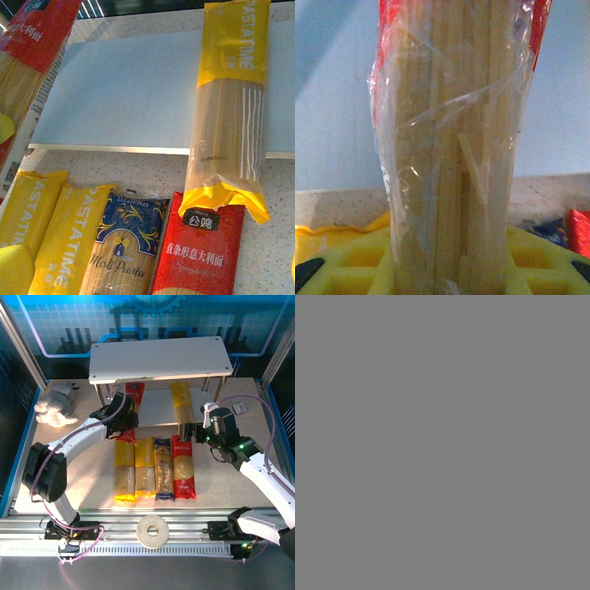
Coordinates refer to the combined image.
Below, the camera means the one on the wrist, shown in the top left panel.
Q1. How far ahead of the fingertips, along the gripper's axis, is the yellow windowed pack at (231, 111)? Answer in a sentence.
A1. The forward distance from the fingertips along the approach axis to the yellow windowed pack at (231, 111) is 19.5 centimeters.

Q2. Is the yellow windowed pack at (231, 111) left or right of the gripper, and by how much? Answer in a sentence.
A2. The left-right offset of the yellow windowed pack at (231, 111) with respect to the end effector is 7.3 centimeters to the right.

